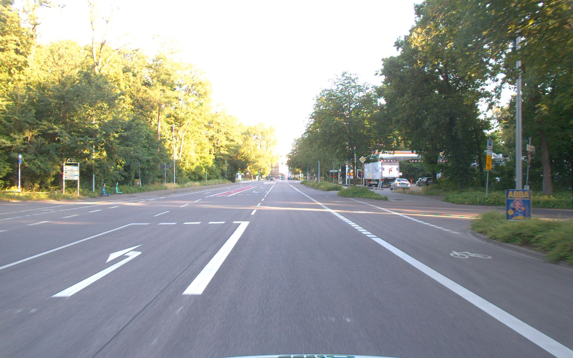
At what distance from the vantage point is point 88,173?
40.2 metres

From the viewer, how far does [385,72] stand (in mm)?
38496

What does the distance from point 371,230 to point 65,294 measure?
31.9ft

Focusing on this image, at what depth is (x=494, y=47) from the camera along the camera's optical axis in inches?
374

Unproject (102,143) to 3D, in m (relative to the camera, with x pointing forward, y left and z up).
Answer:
(40.83, 15.96, 2.60)

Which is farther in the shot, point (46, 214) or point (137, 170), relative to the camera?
point (137, 170)

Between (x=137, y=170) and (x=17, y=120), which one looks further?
(x=137, y=170)

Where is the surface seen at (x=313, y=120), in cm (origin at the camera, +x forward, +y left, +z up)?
(4141, -190, 455)

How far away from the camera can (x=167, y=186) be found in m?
61.6

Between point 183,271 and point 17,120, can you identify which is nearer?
point 183,271

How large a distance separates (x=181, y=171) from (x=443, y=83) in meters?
42.9

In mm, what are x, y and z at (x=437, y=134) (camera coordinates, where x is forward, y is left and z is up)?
(42524, -12886, 3485)

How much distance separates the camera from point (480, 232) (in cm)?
1377

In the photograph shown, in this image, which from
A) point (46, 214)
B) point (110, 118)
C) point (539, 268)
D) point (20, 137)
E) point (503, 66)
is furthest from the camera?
point (110, 118)

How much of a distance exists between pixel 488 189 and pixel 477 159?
6.56m

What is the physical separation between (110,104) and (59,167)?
275 inches

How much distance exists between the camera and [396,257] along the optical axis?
930cm

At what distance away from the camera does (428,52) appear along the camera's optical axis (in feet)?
34.1

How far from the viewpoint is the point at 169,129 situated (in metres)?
72.9

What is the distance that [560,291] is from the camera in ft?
22.2

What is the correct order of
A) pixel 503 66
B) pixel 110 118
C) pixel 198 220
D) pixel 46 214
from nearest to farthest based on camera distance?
pixel 503 66 < pixel 198 220 < pixel 46 214 < pixel 110 118

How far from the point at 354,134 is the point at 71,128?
71.9 feet

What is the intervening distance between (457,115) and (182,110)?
49.6 m
